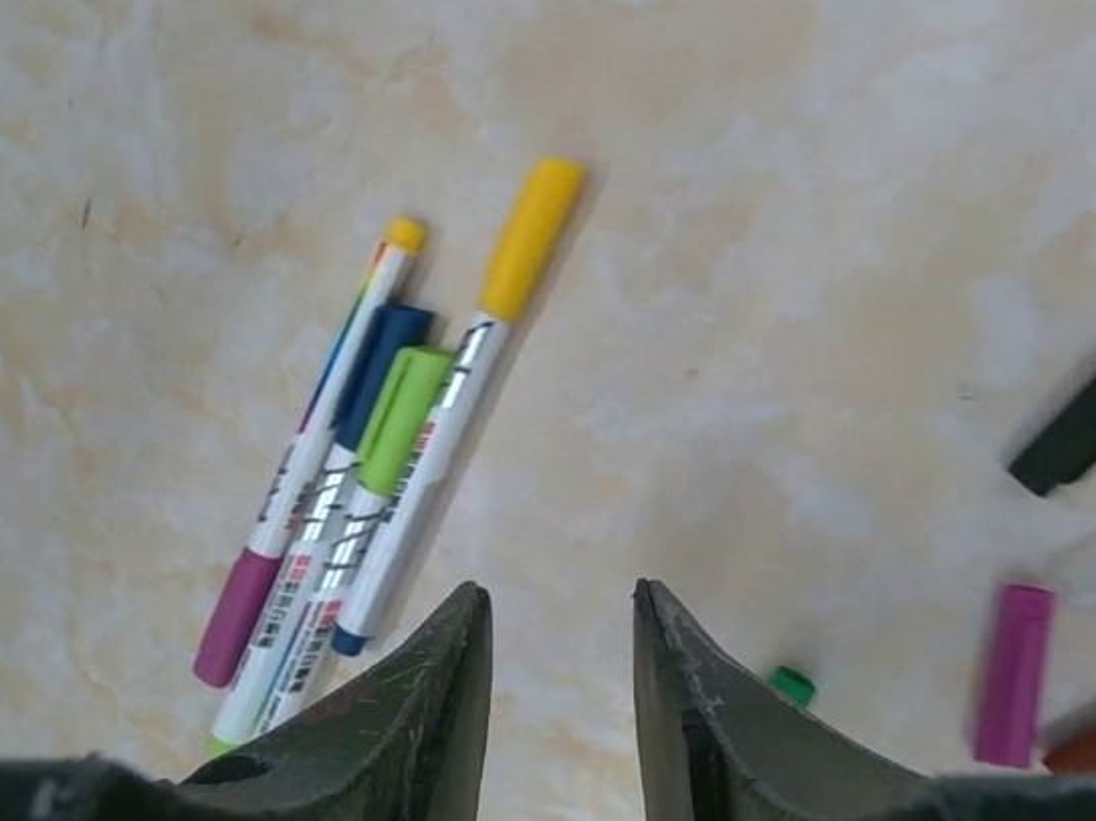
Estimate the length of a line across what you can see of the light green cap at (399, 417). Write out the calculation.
True span ≈ 4.1 cm
Opposite edges: (368, 489), (431, 345)
Span in pixels = √((431 - 368)² + (489 - 345)²) = 157 px
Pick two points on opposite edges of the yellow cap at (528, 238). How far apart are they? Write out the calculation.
True span ≈ 4.2 cm
Opposite edges: (495, 315), (564, 158)
Span in pixels = √((564 - 495)² + (315 - 158)²) = 171 px
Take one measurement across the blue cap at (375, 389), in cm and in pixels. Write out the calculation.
True span ≈ 4.1 cm
Opposite edges: (351, 450), (409, 306)
Span in pixels = √((409 - 351)² + (450 - 306)²) = 155 px
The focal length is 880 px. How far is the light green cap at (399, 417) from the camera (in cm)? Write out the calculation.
Depth = focal length × true span / span in pixels = 880 × 4.1 / 157 = 23.0 cm
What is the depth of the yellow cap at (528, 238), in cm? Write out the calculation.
Depth = focal length × true span / span in pixels = 880 × 4.2 / 171 = 21.6 cm
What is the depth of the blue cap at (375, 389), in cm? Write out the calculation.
Depth = focal length × true span / span in pixels = 880 × 4.1 / 155 = 23.3 cm
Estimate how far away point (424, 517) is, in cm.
23.5
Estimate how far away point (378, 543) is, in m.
0.23
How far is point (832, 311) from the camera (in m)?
0.21
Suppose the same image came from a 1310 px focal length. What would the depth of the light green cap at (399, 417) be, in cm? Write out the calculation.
Depth = focal length × true span / span in pixels = 1310 × 4.1 / 157 = 34.2 cm
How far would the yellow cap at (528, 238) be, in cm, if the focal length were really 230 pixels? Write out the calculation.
Depth = focal length × true span / span in pixels = 230 × 4.2 / 171 = 5.6 cm
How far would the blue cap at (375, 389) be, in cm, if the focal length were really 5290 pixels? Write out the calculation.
Depth = focal length × true span / span in pixels = 5290 × 4.1 / 155 = 139.9 cm
